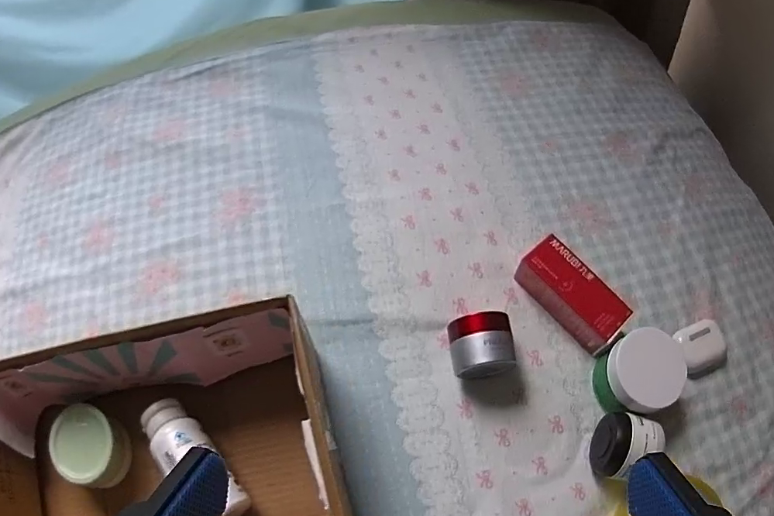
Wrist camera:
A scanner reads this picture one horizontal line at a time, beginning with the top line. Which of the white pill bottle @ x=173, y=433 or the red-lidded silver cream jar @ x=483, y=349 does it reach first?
The red-lidded silver cream jar
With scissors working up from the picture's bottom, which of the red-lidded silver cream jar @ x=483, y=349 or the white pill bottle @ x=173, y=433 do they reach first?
The white pill bottle
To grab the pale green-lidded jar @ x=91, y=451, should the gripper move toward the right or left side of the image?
Left
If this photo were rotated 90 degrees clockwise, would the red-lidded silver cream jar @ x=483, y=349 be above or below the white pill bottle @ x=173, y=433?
Below
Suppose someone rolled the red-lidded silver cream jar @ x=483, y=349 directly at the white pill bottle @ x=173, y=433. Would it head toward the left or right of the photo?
Left
